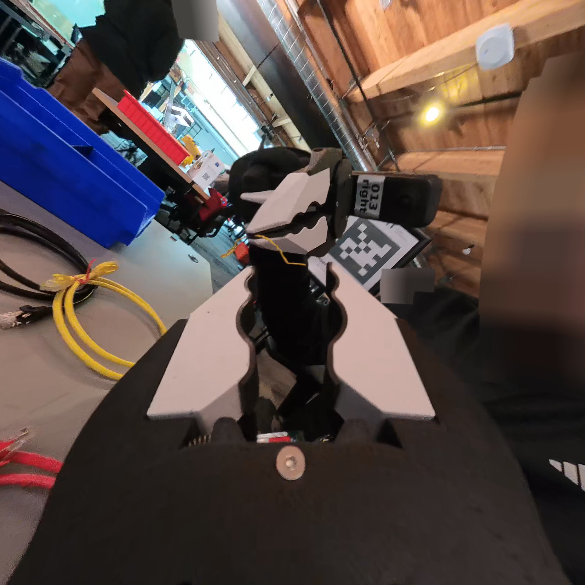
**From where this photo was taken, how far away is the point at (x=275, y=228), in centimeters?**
15.4 cm

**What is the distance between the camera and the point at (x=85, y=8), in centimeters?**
400.9 cm

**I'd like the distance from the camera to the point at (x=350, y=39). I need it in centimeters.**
332.1 cm

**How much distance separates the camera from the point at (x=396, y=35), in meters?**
2.794 m

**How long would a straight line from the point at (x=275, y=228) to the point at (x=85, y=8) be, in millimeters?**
6884 mm

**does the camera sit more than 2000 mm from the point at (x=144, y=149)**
no

